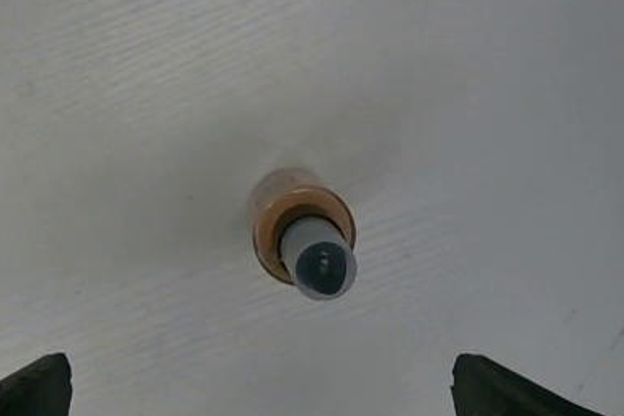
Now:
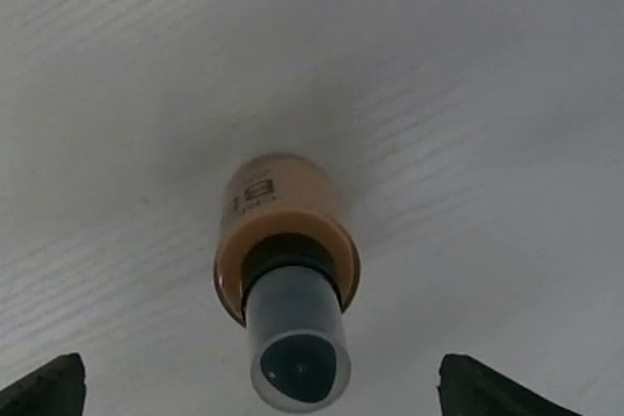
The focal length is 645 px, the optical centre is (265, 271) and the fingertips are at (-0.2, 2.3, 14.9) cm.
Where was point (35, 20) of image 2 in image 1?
[128, 59]
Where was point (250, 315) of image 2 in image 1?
[285, 248]
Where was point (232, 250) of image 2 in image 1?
[266, 218]
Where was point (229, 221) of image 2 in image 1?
[260, 203]
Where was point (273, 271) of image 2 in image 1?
[299, 220]
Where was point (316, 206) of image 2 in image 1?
[326, 189]
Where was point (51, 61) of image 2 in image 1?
[135, 88]
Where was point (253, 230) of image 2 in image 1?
[281, 203]
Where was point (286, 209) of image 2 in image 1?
[306, 188]
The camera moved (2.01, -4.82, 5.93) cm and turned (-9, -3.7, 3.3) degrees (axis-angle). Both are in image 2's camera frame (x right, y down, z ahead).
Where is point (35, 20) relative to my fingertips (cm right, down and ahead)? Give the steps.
Match in image 1: (128, 59)
Lens distortion: small
Without the rotation = (128, 59) rotated by (9, 3.7, -3.3) degrees = (148, -49)
Parallax in x = 148 − 35 = 113 px
Pixels from centre = 148 − 265 = -117 px
Depth = (focal length × move right − pixels from centre × move ahead) ÷ parallax = (645 × 2.01 − (-117) × 5.93) ÷ 113 = (1296.45 − (-693.81)) ÷ 113 = 1990.26 ÷ 113 = 17.6 cm
Right of the camera = (x − centre x) × depth ÷ focal length = (35 − 265) × 17.6 ÷ 645 = -6.3 cm
Down from the camera = (y − centre y) × depth ÷ focal length = (20 − 271) × 17.6 ÷ 645 = -6.8 cm
Offset = (right, down, depth) − fingertips = (-6.3, -6.8, 17.6) − (-0.2, 2.3, 14.9) = (-6.1, -9.1, 2.7) cm
Between the fingers? no
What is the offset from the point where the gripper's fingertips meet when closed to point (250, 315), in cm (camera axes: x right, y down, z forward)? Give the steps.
Match in image 1: (285, 248)
Lens distortion: small
Without the rotation = (285, 248) rotated by (9, 3.7, -3.3) degrees = (323, 142)
Parallax in y = 142 − 315 = -173 px
Pixels from centre = 142 − 271 = -129 px
Depth = (focal length × move down − pixels from centre × move ahead) ÷ parallax = (645 × (-4.82) − (-129) × 5.93) ÷ (-173) = (-3108.9 − (-764.97)) ÷ (-173) = -2343.93 ÷ (-173) = 13.5 cm
Right of the camera = (x − centre x) × depth ÷ focal length = (250 − 265) × 13.5 ÷ 645 = -0.3 cm
Down from the camera = (y − centre y) × depth ÷ focal length = (315 − 271) × 13.5 ÷ 645 = 0.9 cm
Offset = (right, down, depth) − fingertips = (-0.3, 0.9, 13.5) − (-0.2, 2.3, 14.9) = (-0.1, -1.4, -1.4) cm
Between the fingers? no
